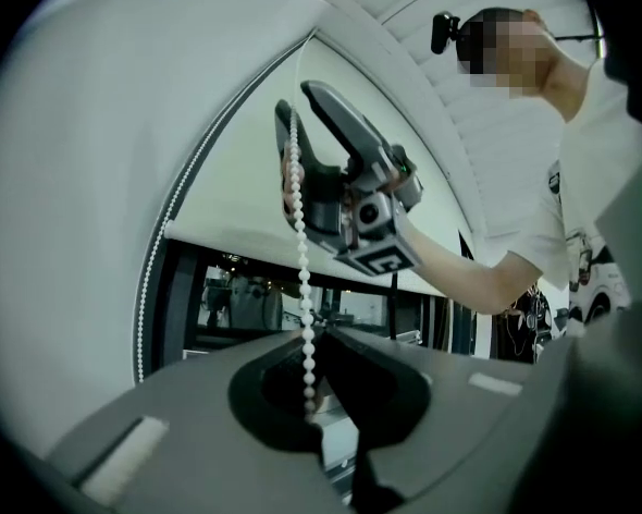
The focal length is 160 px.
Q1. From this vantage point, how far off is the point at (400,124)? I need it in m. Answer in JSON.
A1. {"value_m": 0.747}

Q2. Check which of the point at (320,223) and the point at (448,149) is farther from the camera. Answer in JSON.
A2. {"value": "point at (448,149)"}

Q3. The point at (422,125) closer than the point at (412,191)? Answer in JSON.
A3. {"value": false}

